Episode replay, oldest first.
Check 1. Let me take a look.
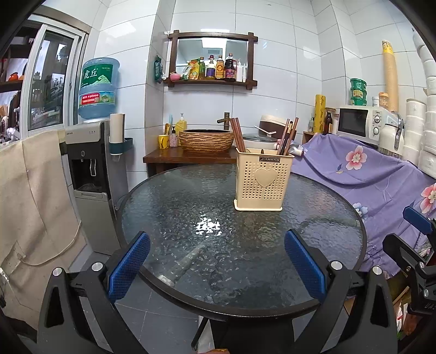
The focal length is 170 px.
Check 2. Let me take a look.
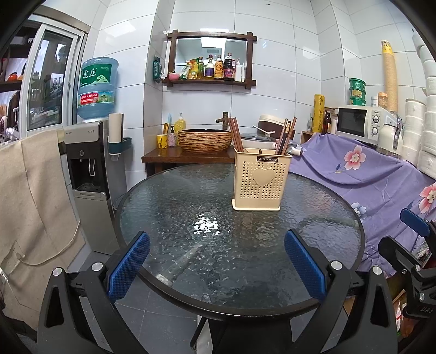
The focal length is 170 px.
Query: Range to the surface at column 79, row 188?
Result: About 807 mm.
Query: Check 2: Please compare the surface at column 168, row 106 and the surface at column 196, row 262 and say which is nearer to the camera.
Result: The surface at column 196, row 262.
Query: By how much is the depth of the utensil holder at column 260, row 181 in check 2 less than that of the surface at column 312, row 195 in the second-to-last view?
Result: 139 mm.
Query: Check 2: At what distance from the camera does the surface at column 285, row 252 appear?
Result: About 289 mm.
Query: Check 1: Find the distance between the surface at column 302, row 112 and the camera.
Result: About 1324 mm.
